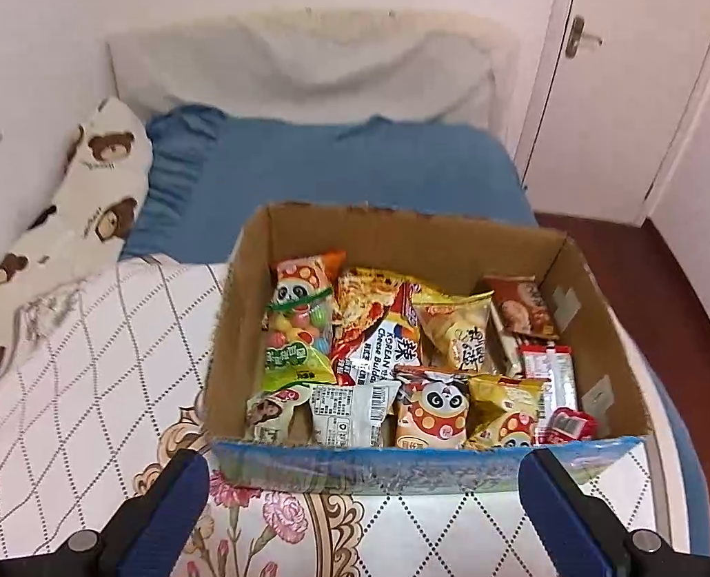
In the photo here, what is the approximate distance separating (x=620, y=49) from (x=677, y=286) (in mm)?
1175

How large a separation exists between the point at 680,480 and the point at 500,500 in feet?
0.695

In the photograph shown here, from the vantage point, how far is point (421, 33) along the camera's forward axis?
50.78 inches

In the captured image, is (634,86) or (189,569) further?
(634,86)

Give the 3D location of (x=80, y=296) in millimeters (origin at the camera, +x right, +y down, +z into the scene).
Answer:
(-339, 1, 448)

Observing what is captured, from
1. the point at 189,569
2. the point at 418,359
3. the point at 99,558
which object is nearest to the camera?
the point at 99,558

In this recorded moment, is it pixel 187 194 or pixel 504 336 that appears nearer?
pixel 504 336

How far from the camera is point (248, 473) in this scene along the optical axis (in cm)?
27.8

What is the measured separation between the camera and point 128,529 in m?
0.069

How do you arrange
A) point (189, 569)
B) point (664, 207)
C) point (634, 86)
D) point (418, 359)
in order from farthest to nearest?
point (664, 207)
point (634, 86)
point (418, 359)
point (189, 569)

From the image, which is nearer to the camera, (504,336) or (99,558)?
(99,558)

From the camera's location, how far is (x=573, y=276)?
408mm

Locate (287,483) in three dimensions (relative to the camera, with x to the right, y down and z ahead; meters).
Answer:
(-0.052, 0.145, 0.291)

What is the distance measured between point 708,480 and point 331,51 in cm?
205.4

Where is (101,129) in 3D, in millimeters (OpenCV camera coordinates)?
(-815, -534, 1134)

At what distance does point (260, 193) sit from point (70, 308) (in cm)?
80.3

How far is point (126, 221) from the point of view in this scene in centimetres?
106.7

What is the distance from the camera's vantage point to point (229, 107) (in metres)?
1.458

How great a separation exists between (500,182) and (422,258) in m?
0.949

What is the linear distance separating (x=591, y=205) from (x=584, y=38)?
2.967ft

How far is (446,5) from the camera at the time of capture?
124.9 centimetres

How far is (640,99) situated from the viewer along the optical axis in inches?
56.94

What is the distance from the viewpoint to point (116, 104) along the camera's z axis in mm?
1202
